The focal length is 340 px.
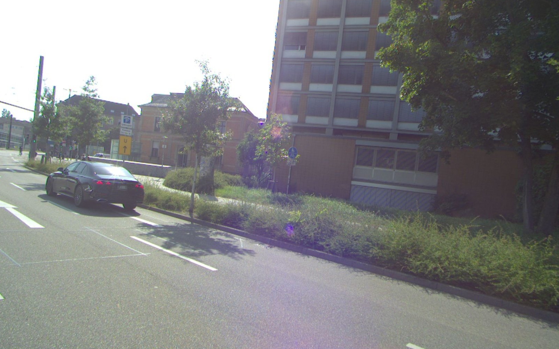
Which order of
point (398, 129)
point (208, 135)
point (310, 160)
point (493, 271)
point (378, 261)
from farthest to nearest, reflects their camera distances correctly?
point (398, 129)
point (310, 160)
point (208, 135)
point (378, 261)
point (493, 271)

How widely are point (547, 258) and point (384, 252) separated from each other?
273cm

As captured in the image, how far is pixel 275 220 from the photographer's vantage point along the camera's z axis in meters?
9.24

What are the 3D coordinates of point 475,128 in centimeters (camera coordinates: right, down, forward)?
(672, -152, 1202)

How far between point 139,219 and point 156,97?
57.2 meters

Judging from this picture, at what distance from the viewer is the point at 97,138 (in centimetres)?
2034

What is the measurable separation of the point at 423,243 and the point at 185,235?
5.52 metres

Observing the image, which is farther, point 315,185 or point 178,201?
point 315,185

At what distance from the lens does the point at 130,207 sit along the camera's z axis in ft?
38.7

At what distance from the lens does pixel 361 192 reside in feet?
84.0

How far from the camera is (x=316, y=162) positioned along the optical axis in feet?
87.5

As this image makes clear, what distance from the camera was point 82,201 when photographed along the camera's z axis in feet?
34.1

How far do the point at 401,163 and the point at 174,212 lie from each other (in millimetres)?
18140

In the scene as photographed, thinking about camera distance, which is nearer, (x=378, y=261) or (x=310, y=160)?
(x=378, y=261)

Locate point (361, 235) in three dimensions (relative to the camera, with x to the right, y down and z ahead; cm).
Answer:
(191, 136, 796)

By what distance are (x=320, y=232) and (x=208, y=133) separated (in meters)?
6.18

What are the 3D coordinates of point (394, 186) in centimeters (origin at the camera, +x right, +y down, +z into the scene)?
(821, 82, 2479)

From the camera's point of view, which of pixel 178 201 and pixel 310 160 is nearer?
pixel 178 201

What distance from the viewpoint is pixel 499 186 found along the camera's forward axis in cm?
2260

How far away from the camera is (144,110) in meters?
59.9

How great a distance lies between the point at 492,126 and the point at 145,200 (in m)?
11.7

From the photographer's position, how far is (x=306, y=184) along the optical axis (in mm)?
26831

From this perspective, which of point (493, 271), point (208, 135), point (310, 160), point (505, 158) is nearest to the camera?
point (493, 271)
